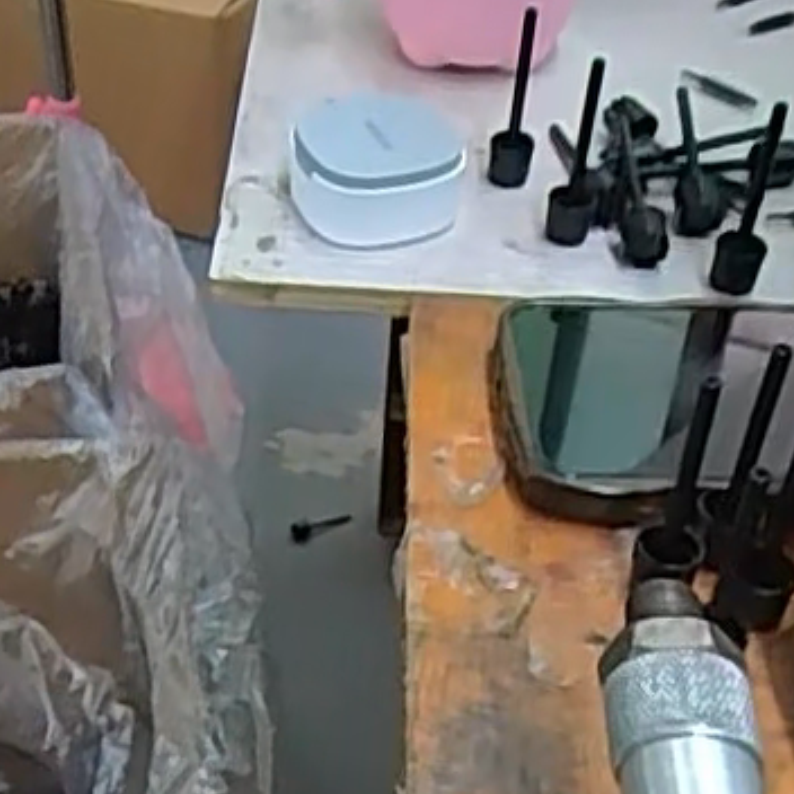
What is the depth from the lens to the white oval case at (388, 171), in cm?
46.4
